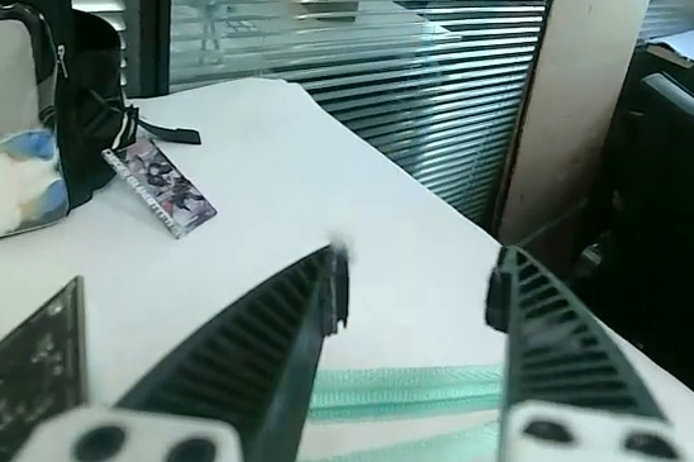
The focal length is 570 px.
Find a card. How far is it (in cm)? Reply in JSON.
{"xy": [158, 190], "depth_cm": 49.4}
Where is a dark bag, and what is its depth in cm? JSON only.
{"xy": [42, 52], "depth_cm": 39.9}
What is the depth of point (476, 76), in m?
1.15
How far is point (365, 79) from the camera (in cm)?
95.8
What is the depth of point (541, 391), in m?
0.09
